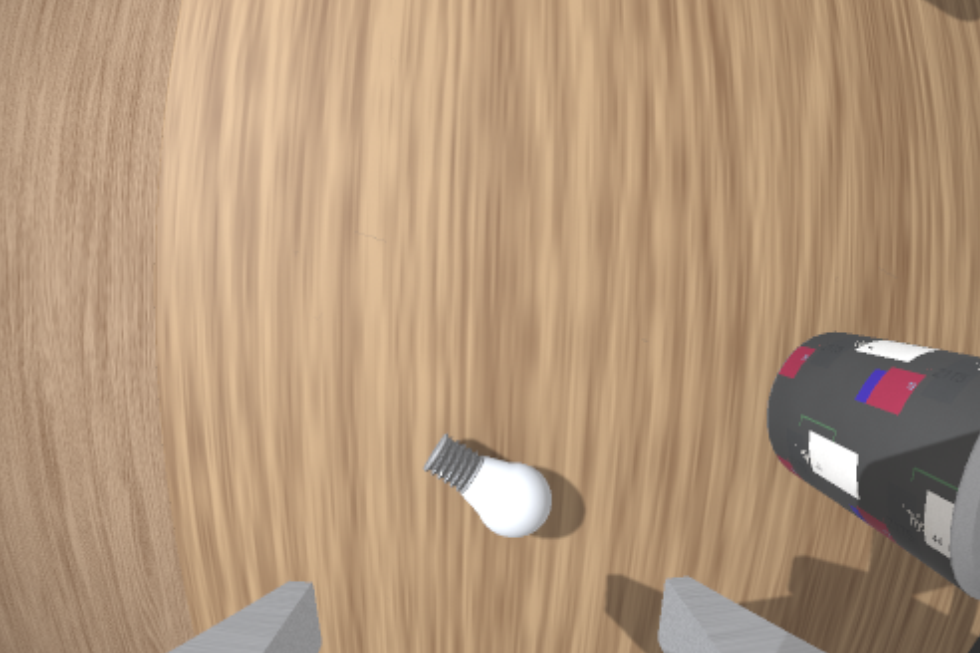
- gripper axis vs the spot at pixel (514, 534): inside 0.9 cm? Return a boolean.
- False
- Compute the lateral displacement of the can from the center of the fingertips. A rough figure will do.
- It comes to 12 cm right.
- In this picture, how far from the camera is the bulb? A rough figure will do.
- Looks like 20 cm.
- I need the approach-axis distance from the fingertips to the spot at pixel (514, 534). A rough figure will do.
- 9 cm along the approach axis.
